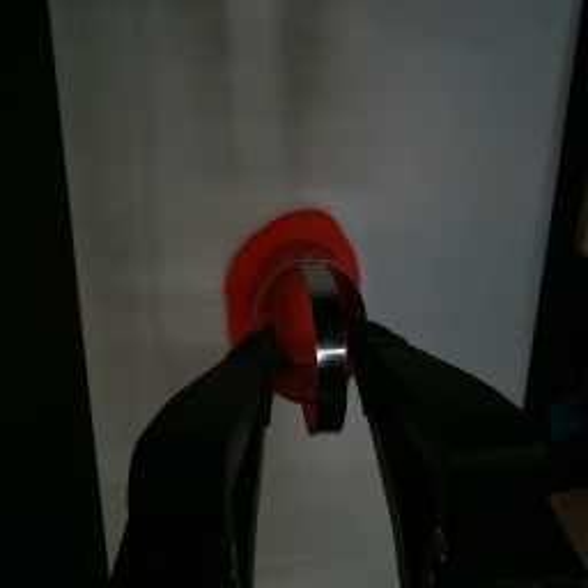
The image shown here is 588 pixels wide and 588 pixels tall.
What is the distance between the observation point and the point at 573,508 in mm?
261

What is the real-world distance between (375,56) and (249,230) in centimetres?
10.0

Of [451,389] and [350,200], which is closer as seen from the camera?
[451,389]

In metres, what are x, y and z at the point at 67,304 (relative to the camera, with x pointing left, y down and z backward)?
(0.128, 0.004, -0.202)

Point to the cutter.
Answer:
[334,347]

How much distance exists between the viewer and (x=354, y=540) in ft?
0.843

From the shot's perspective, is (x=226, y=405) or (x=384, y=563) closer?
(x=226, y=405)

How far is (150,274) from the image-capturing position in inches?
8.05

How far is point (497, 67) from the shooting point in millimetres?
205

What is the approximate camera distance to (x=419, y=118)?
0.673ft

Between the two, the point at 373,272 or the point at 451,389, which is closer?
the point at 451,389

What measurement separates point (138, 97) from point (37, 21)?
5.1 centimetres

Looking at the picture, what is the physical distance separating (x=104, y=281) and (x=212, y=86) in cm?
10.1

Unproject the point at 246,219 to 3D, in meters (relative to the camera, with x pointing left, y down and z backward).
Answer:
(0.027, -0.032, -0.205)

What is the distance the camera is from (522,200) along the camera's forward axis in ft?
0.729

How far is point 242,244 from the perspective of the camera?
207 millimetres

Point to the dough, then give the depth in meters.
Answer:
(306, 226), 0.203 meters

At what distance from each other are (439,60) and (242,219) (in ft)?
0.426

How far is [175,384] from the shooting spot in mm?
219
